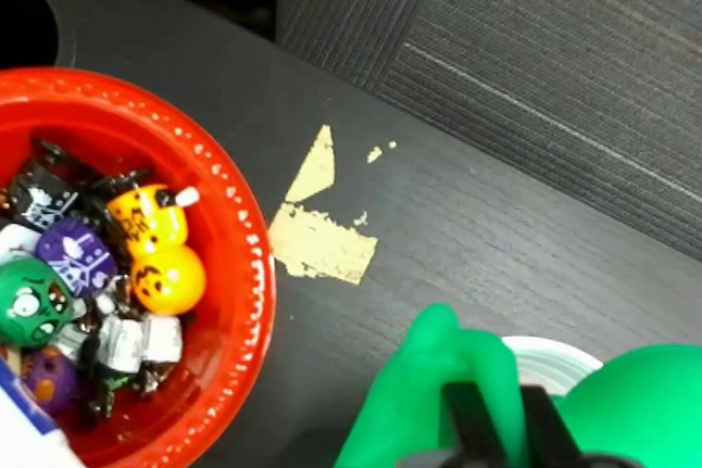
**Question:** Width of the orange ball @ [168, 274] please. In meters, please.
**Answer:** I'd put it at 0.029 metres.

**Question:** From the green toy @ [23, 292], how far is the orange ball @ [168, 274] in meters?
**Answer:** About 0.057 metres, straight-line.

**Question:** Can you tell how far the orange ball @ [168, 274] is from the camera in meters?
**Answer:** It's about 0.328 metres away.

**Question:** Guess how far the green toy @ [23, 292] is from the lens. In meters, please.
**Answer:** Depth: 0.296 metres.

